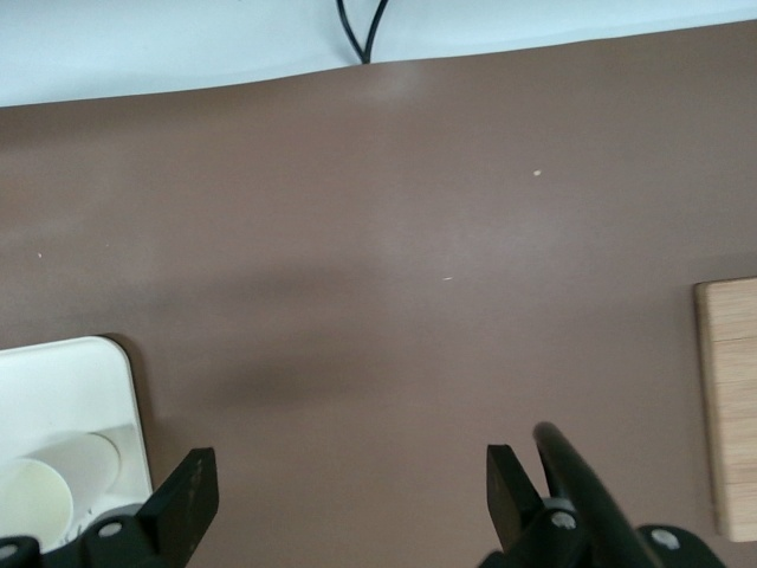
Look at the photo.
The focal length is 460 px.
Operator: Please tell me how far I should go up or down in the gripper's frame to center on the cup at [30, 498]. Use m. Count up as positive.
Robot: -0.132
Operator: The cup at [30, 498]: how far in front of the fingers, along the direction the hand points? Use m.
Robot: 0.186
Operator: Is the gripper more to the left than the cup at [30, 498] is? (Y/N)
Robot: N
